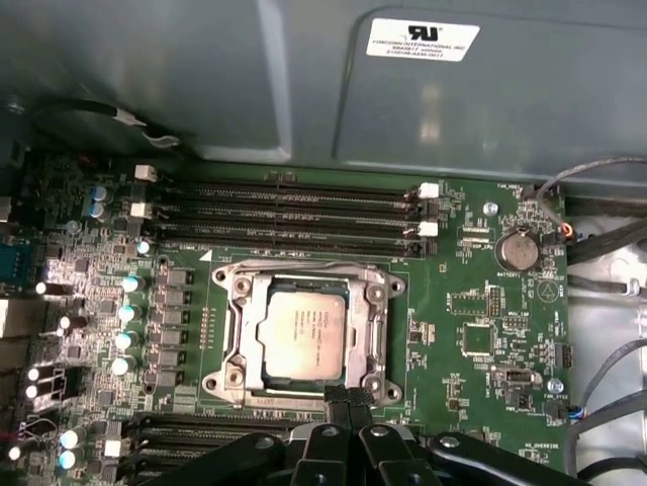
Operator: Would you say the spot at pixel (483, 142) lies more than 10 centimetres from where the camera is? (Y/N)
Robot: Y
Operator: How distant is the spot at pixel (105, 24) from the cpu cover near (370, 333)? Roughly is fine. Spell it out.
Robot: Seventeen centimetres
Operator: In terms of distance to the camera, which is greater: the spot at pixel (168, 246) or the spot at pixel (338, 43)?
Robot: The spot at pixel (168, 246)
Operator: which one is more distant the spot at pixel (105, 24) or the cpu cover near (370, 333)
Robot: The cpu cover near (370, 333)
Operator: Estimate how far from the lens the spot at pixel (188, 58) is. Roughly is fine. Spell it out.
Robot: Fourteen centimetres
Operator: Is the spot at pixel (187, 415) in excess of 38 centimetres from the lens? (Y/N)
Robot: N
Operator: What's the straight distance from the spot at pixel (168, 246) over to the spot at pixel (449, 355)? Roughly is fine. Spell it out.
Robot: Sixteen centimetres
